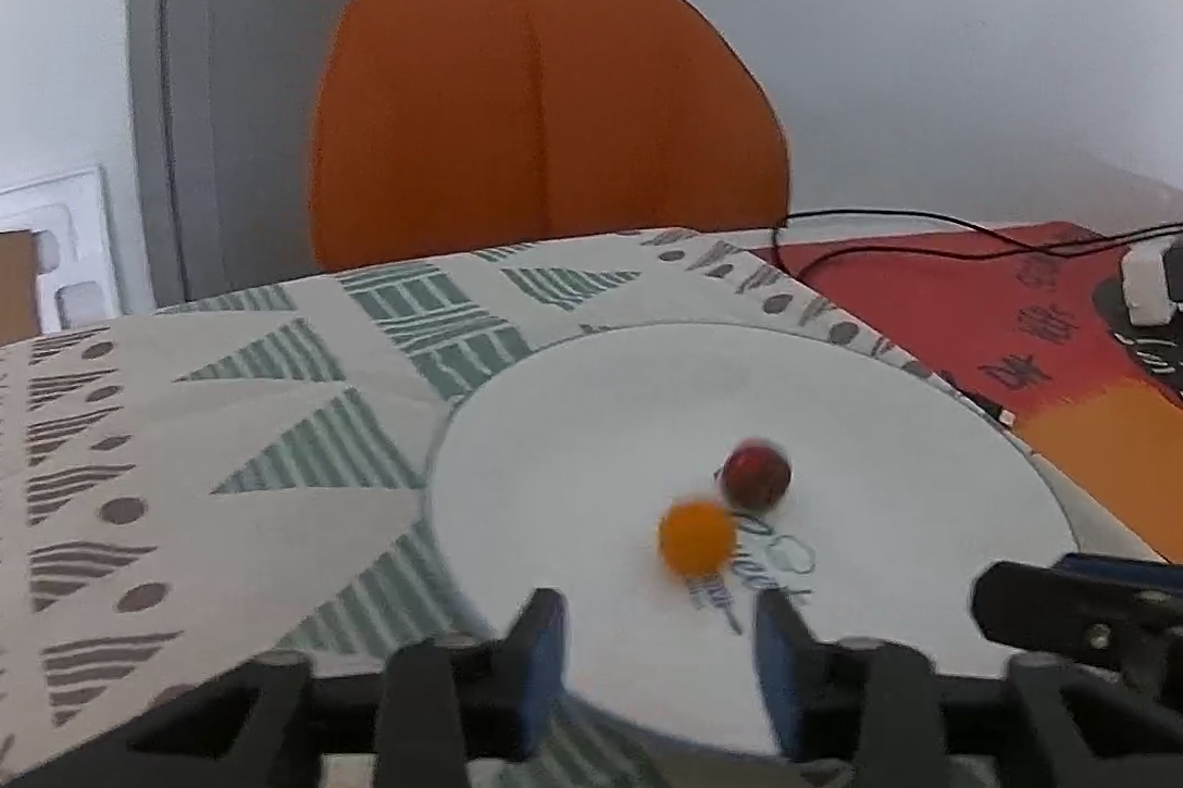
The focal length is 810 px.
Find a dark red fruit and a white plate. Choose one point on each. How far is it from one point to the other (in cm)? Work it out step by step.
Dark red fruit: at (758, 473), depth: about 27.2 cm
White plate: at (889, 385), depth: about 31.3 cm
Gap across the image: about 6.6 cm
Depth gap = 31.3 - 27.2 = 4.1 cm
Distance = sqrt(gap across the image^2 + depth gap^2) = sqrt(6.6^2 + 4.1^2) = 7.8 cm
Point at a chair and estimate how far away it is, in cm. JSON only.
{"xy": [543, 113], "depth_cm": 71.5}
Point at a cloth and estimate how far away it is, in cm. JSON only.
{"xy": [73, 473], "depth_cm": 25.0}
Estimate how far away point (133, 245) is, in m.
1.287
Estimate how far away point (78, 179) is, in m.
1.153
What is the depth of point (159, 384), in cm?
30.9
